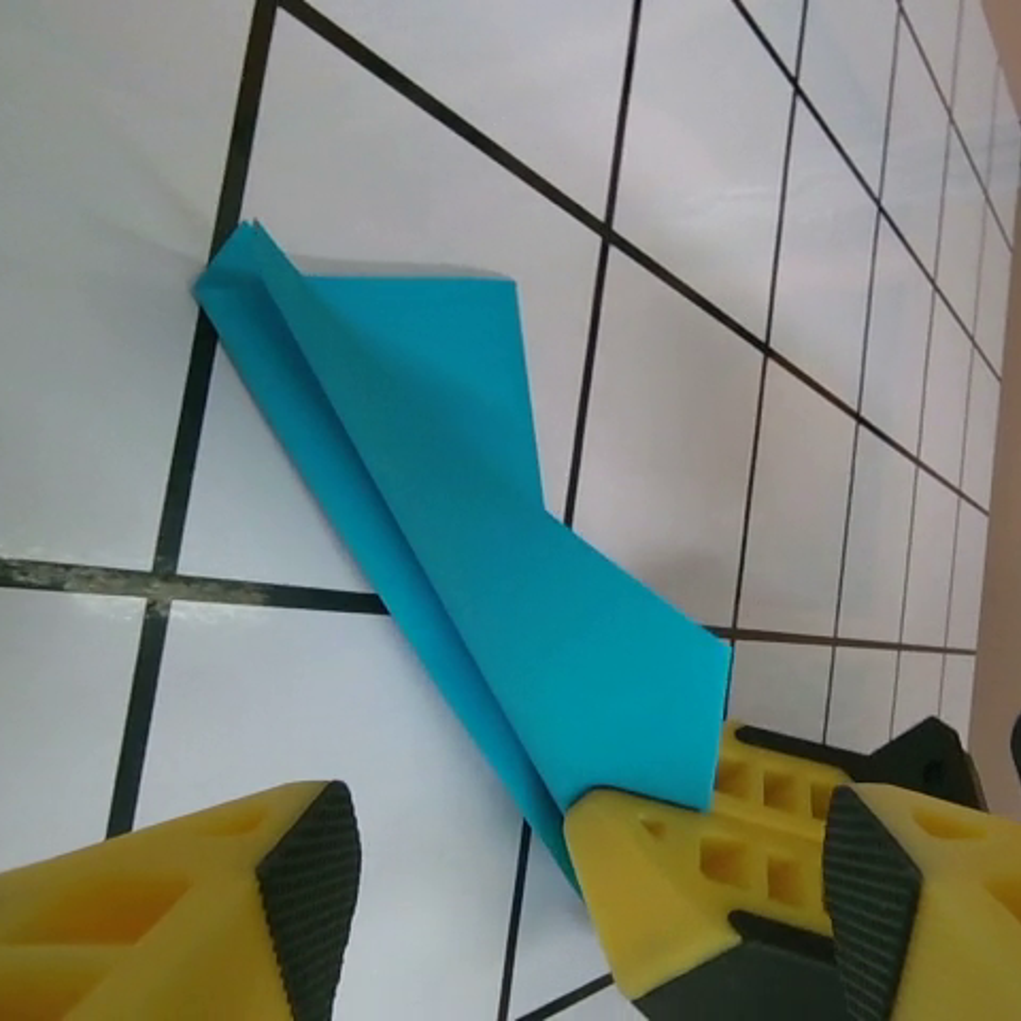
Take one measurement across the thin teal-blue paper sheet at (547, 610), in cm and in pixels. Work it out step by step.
Physical size ≈ 12.0 cm
Edges: (344, 278), (662, 799)
Size in pixels = √((662 − 344)² + (799 − 278)²) = 610 px
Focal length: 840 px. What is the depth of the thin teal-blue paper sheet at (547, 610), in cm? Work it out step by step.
Distance = focal length × physical size / size in pixels = 840 × 12.0 / 610 = 16.5 cm
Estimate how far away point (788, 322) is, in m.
0.311
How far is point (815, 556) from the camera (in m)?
0.344
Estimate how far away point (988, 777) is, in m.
0.638
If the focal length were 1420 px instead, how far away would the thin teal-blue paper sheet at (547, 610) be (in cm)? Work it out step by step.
Distance = focal length × physical size / size in pixels = 1420 × 12.0 / 610 = 27.9 cm
